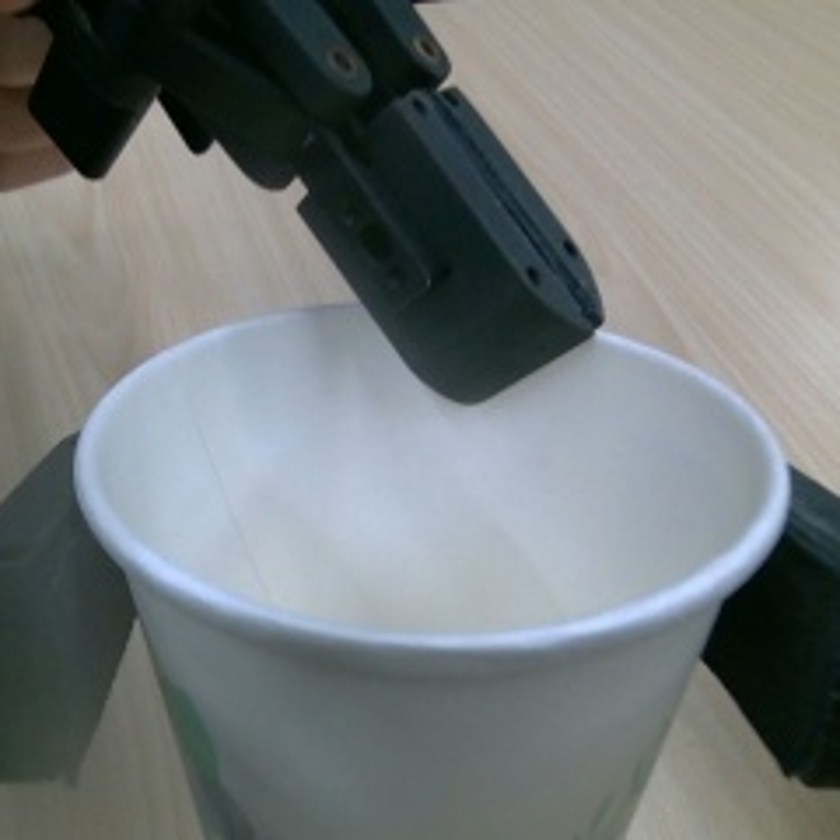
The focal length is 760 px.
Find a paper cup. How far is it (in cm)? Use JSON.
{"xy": [432, 579], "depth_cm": 11.1}
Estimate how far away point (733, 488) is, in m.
0.07
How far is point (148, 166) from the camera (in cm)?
32.3
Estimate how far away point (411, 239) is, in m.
0.10
